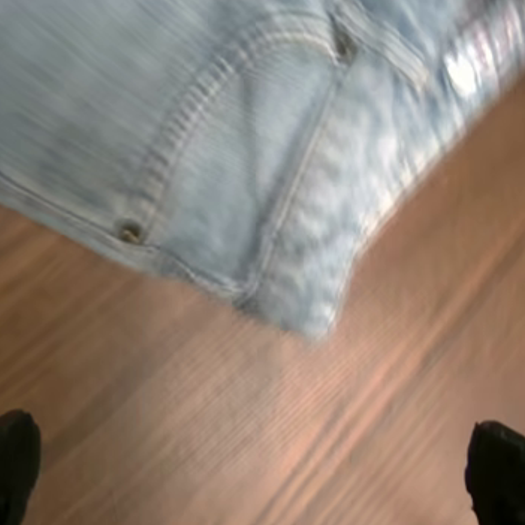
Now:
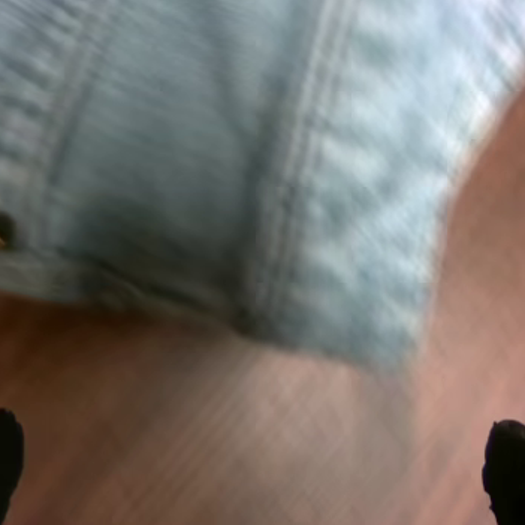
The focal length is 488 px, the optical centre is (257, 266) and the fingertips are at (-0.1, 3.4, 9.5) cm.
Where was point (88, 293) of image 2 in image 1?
[167, 273]
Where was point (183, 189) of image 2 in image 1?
[222, 225]
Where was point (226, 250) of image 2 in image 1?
[240, 260]
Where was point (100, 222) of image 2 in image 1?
[180, 237]
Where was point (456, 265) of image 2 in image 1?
[364, 290]
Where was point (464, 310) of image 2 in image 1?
[365, 316]
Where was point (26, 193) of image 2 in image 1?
[152, 218]
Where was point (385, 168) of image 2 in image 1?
[328, 230]
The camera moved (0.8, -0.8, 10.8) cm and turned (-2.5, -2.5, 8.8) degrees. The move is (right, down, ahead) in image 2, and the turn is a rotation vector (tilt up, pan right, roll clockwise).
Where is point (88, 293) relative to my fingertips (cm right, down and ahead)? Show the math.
Match in image 1: (167, 273)
Lens distortion: small
With the camera's turn undone = (167, 273) rotated by (2.5, 2.5, -8.8) degrees = (189, 264)
Shift in x = 189 - 88 = 101 px
Pixels from centre = 189 - 257 = -68 px
Depth = (focal length · move right - pixels from centre · move ahead) / shift = (488 · 0.8 - (-68) · 10.8) / 101 = (390.4 - (-734.4)) / 101 = 1124.8 / 101 = 11.1 cm
Right of the camera = (x - centre x) · depth / focal length = (88 - 257) · 11.1 / 488 = -3.8 cm
Down from the camera = (y - centre y) · depth / focal length = (293 - 266) · 11.1 / 488 = 0.6 cm
Offset = (right, down, depth) - fingertips = (-3.8, 0.6, 11.1) - (-0.1, 3.4, 9.5) = (-3.7, -2.8, 1.6) cm
Would closing now pinch that exact spot? no
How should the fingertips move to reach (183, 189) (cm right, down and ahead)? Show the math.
Match in image 1: (222, 225)
Lens distortion: small
With the camera's turn undone = (222, 225) rotated by (2.5, 2.5, -8.8) degrees = (236, 208)
Shift in x = 236 - 183 = 53 px
Pixels from centre = 236 - 257 = -21 px
Depth = (focal length · move right - pixels from centre · move ahead) / shift = (488 · 0.8 - (-21) · 10.8) / 53 = (390.4 - (-226.8)) / 53 = 617.2 / 53 = 11.6 cm
Right of the camera = (x - centre x) · depth / focal length = (183 - 257) · 11.6 / 488 = -1.8 cm
Down from the camera = (y - centre y) · depth / focal length = (189 - 266) · 11.6 / 488 = -1.8 cm
Offset = (right, down, depth) - fingertips = (-1.8, -1.8, 11.6) - (-0.1, 3.4, 9.5) = (-1.7, -5.2, 2.1) cm
Would closing now pinch that exact spot? no
